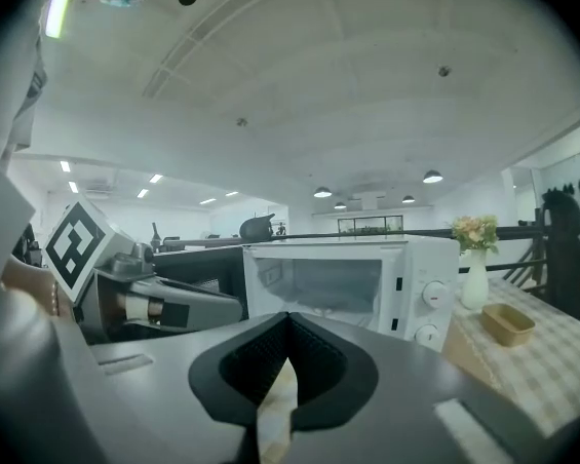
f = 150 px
range delta the spot at x=237, y=112 minus the spot at x=293, y=276	150.4 centimetres.
range to the microwave seen at x=343, y=277	50.6 centimetres.
depth to the spot at x=400, y=335	20.4 centimetres.
est. distance the microwave seen at x=343, y=277 to the spot at x=373, y=321	22.3 centimetres.
larger camera distance the spot at x=250, y=253 or the spot at x=207, y=129	The spot at x=207, y=129.
the spot at x=207, y=129 to the spot at x=400, y=335 straight line	319.8 centimetres.
